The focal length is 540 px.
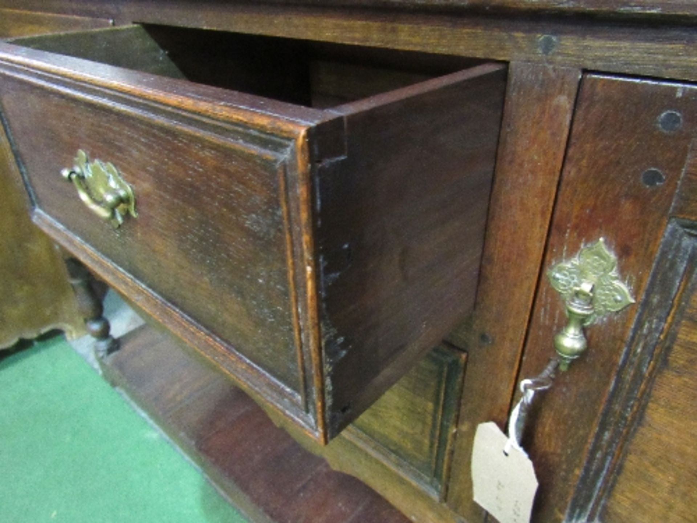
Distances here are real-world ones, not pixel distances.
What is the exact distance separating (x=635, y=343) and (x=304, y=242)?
278 millimetres

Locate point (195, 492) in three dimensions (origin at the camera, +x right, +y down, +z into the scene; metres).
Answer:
(-0.26, 0.40, 0.93)

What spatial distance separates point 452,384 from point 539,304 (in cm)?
16

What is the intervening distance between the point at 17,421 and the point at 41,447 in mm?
97

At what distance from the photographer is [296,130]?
0.26m

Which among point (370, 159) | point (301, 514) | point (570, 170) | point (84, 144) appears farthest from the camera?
point (301, 514)

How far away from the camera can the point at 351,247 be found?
32 centimetres

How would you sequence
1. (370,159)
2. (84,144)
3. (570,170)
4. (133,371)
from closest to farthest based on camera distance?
(370,159) < (570,170) < (84,144) < (133,371)

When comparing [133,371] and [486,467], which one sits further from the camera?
[133,371]

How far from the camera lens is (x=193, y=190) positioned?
0.36 m

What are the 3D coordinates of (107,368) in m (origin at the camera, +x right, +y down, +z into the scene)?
(-0.50, 0.22, 1.11)

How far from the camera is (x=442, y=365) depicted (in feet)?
1.84

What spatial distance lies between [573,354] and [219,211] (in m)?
0.29

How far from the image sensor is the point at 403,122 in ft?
1.03

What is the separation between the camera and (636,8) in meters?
0.29

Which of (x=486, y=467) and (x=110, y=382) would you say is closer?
(x=486, y=467)

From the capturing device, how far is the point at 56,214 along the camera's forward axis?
0.63 metres

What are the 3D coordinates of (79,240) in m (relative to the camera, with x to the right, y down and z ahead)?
(-0.31, -0.02, 0.61)

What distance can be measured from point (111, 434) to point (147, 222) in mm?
755

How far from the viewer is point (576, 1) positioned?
12.2 inches

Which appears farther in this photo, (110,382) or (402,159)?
(110,382)

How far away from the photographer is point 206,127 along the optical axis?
319 mm

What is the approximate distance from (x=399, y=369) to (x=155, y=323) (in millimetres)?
664
